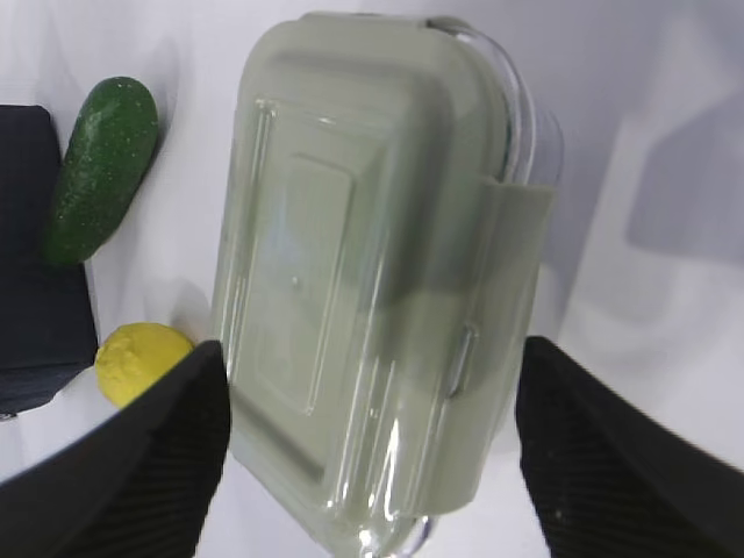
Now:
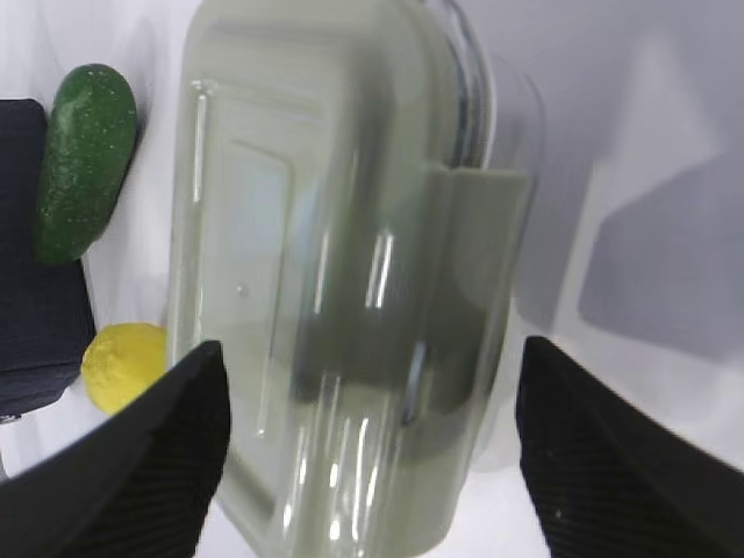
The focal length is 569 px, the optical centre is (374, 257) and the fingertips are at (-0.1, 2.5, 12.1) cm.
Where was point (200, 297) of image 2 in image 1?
[252, 289]
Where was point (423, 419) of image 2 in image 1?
[464, 392]
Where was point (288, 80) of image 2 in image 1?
[354, 105]
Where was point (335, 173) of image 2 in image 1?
[397, 185]
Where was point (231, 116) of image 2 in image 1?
[294, 133]
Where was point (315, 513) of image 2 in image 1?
[365, 475]
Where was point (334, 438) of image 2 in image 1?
[385, 411]
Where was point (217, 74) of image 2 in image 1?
[280, 96]
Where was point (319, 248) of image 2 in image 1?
[379, 246]
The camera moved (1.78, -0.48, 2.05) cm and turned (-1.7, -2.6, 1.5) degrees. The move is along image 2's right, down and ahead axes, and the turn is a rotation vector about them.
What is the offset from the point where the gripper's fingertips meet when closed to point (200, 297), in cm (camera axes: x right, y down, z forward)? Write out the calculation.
In image 1: (252, 289)
Lens distortion: small
Without the rotation = (252, 289) rotated by (1.7, 2.6, -1.5) degrees = (280, 275)
Parallax in x = 280 - 200 = 80 px
Pixels from centre = 280 - 374 = -94 px
Depth = (focal length × move right - pixels from centre × move ahead) / parallax = (569 × 1.78 - (-94) × 2.05) / 80 = (1012.82 - (-192.7)) / 80 = 1205.52 / 80 = 15.1 cm
Right of the camera = (x - centre x) × depth / focal length = (200 - 374) × 15.1 / 569 = -4.6 cm
Down from the camera = (y - centre y) × depth / focal length = (297 - 257) × 15.1 / 569 = 1.1 cm
Offset = (right, down, depth) - fingertips = (-4.6, 1.1, 15.1) - (-0.1, 2.5, 12.1) = (-4.5, -1.4, 3.0) cm
Would the fingertips close on that exact spot? no
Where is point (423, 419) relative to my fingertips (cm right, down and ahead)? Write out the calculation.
In image 1: (464, 392)
Lens distortion: small
Without the rotation = (464, 392) rotated by (1.7, 2.6, -1.5) degrees = (493, 373)
Parallax in x = 493 - 423 = 70 px
Pixels from centre = 493 - 374 = 119 px
Depth = (focal length × move right - pixels from centre × move ahead) / parallax = (569 × 1.78 - 119 × 2.05) / 70 = (1012.82 - 243.95) / 70 = 768.87 / 70 = 11.0 cm
Right of the camera = (x - centre x) × depth / focal length = (423 - 374) × 11.0 / 569 = 0.9 cm
Down from the camera = (y - centre y) × depth / focal length = (419 - 257) × 11.0 / 569 = 3.1 cm
Offset = (right, down, depth) - fingertips = (0.9, 3.1, 11.0) - (-0.1, 2.5, 12.1) = (1.0, 0.6, -1.1) cm
Would the fingertips close on that exact spot? yes
